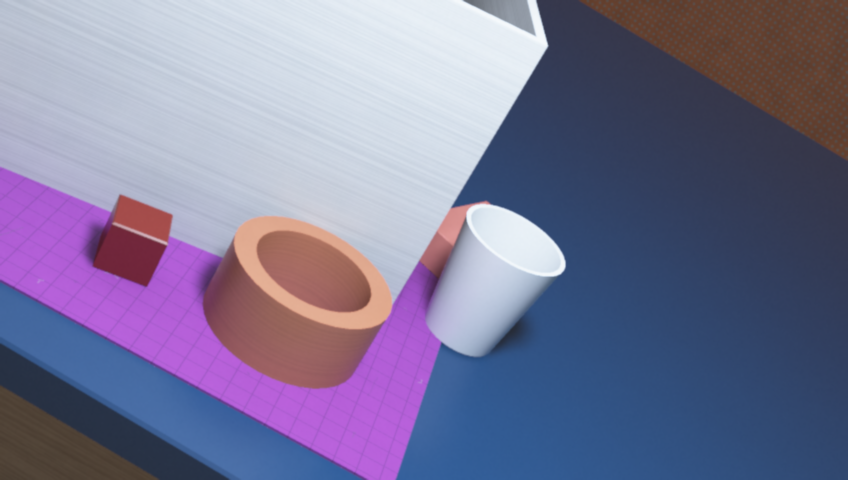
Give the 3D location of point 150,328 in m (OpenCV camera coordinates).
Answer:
(-0.156, 0.051, 0.786)

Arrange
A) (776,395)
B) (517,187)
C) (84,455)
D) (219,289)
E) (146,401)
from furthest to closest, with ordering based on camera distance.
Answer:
(84,455) > (517,187) > (776,395) > (219,289) > (146,401)

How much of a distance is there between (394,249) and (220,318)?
132mm

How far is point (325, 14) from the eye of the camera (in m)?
0.800

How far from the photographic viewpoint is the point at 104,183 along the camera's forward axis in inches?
33.57

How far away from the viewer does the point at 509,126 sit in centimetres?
131.0

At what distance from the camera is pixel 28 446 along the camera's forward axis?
1.968m

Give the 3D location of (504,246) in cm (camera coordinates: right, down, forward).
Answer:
(5.6, 0.4, 95.3)

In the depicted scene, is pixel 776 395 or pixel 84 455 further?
pixel 84 455

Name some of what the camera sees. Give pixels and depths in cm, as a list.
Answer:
- cup (489, 281): 89.3 cm
- block (133, 240): 79.8 cm

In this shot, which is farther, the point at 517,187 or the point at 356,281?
the point at 517,187

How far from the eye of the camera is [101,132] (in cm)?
83.5

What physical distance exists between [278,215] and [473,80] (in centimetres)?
15.2

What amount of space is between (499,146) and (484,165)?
0.057m

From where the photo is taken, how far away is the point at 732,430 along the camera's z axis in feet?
3.383

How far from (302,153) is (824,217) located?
87.8 centimetres

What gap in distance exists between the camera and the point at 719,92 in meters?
1.753

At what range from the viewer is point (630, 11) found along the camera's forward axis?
4.391m
